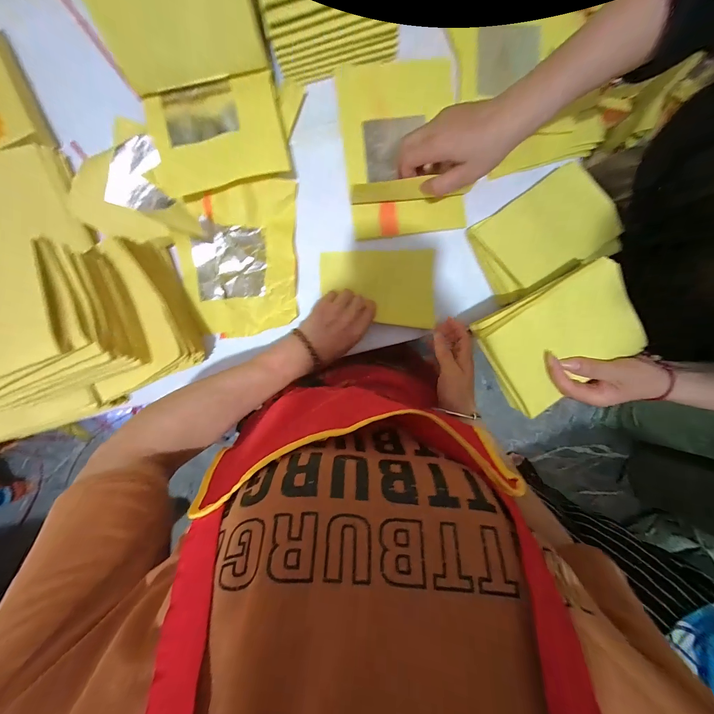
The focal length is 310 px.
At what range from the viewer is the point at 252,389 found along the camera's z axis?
1.121ft

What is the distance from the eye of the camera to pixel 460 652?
0.13 m

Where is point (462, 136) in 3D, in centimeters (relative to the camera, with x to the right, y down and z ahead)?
(11.9, -24.8, 35.1)

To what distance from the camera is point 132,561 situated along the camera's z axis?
0.635 ft

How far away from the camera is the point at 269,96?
1.279ft

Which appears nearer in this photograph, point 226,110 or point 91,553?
point 91,553

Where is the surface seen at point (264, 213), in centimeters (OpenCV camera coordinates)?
(-13.1, -20.2, 43.9)

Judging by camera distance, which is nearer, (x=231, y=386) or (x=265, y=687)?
(x=265, y=687)

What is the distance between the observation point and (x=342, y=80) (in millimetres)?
435

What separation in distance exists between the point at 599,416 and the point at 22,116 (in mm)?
1898

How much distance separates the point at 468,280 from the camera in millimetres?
452

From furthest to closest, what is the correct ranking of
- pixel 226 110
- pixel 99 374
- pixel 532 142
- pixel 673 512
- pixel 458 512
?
pixel 673 512, pixel 532 142, pixel 226 110, pixel 99 374, pixel 458 512

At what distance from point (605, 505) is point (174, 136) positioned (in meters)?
1.93

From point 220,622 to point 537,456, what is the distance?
1584mm

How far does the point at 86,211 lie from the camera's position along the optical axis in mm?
435

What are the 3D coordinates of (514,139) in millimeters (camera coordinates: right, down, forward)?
(172, -237, 339)

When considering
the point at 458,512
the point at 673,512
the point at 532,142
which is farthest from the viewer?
the point at 673,512

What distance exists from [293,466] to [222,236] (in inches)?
14.77

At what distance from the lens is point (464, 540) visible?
0.16 meters

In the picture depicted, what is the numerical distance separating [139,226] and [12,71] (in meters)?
0.22

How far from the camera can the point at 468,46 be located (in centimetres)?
43.4

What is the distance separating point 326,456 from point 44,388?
1.112 feet

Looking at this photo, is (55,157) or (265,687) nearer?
(265,687)
